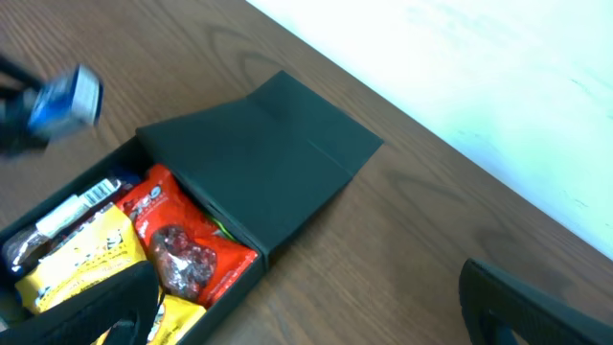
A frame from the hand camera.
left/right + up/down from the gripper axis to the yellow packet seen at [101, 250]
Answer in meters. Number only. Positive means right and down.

[-0.193, 0.119]

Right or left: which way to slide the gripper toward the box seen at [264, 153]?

left

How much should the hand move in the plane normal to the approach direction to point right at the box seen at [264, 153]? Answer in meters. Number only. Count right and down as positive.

[-0.051, 0.073]

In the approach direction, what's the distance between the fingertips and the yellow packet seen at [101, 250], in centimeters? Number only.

16.1

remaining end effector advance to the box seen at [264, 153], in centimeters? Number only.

29.5

